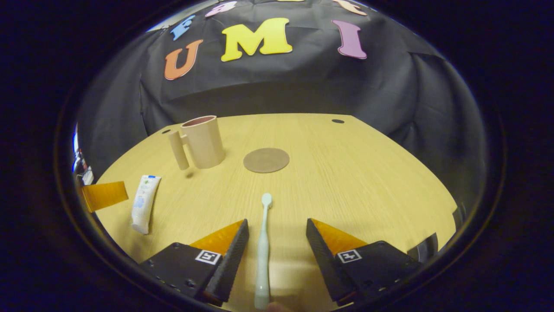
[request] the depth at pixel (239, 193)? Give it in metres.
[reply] 0.191
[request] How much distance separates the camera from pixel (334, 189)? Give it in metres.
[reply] 0.191
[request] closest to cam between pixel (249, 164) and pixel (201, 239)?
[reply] pixel (201, 239)
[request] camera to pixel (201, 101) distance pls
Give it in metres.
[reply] 0.574
